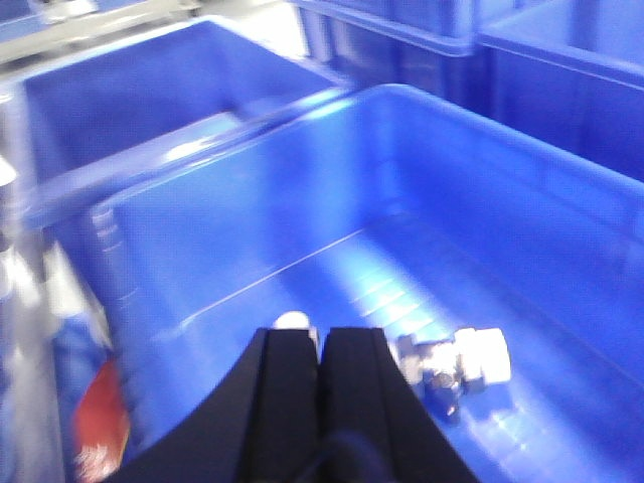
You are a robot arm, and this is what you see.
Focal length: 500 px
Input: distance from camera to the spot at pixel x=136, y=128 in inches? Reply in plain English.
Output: The spot at pixel x=136, y=128 sits about 35.5 inches away.
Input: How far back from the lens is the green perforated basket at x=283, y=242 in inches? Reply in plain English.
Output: There isn't a green perforated basket in this view.
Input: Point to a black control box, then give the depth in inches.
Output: I can't see the black control box here.
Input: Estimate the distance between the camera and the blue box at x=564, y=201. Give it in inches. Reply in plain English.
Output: Somewhere near 13.9 inches.
